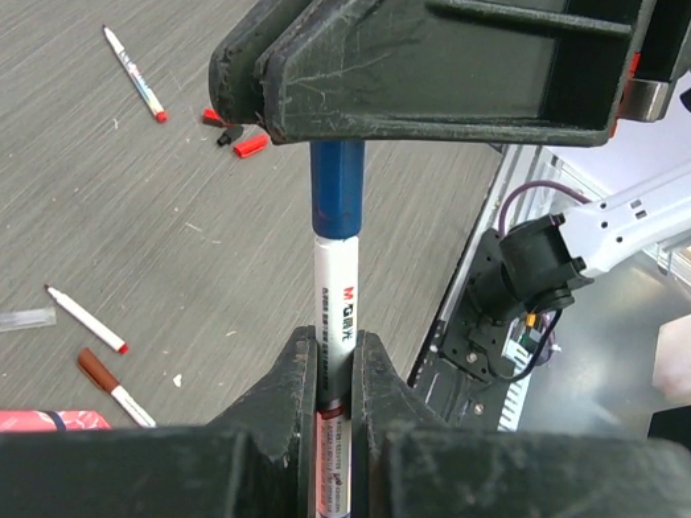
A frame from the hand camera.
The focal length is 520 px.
**the point at (212, 292) further than 90 cm from cam
(Y/N)**
N

**the point at (377, 426) further than 10 cm from cam
(Y/N)**
N

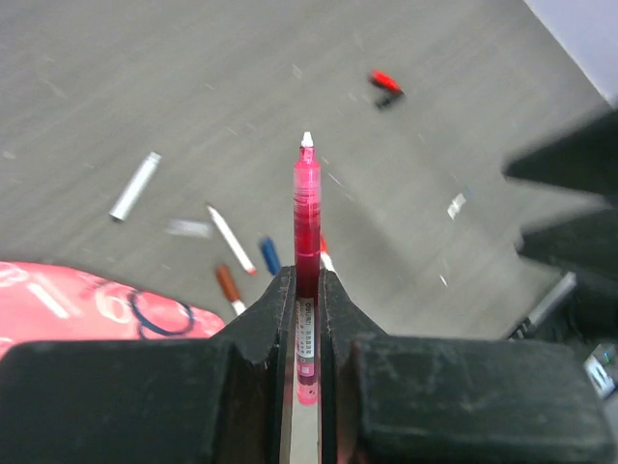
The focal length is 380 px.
**the point at (252, 131) further than 30 cm from cam
(Y/N)**
Y

**the point at (433, 222) further than 70 cm from cam
(Y/N)**
N

